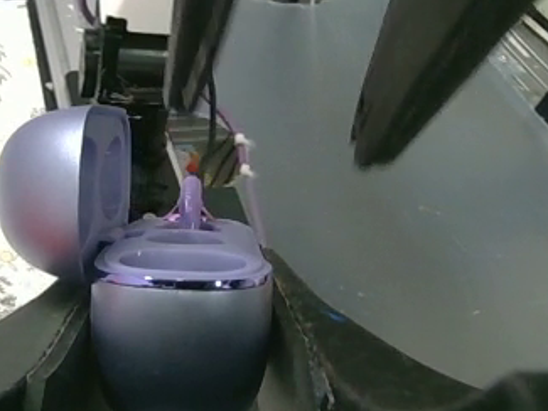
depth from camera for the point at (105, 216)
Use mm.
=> 108 millimeters.
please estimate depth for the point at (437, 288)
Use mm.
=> 534 millimeters.
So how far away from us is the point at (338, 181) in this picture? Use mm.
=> 587 millimeters.
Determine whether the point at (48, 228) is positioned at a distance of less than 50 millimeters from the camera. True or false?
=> False.
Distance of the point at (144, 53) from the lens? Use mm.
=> 417 millimeters.
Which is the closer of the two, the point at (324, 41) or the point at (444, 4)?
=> The point at (444, 4).
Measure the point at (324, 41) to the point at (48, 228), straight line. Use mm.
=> 678 millimeters.
